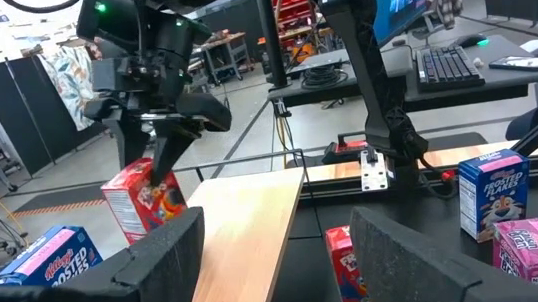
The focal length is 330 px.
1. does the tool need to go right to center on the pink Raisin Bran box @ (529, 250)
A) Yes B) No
A
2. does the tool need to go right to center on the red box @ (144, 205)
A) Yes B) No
B
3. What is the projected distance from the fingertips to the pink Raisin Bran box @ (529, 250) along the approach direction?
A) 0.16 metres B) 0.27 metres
A
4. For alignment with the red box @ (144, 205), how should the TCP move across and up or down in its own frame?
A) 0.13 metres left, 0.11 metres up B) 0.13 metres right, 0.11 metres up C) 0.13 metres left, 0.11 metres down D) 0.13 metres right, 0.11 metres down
C
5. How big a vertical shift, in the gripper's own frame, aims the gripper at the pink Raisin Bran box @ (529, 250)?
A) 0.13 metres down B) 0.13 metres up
A
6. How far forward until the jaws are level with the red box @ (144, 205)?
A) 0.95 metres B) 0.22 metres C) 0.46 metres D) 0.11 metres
B
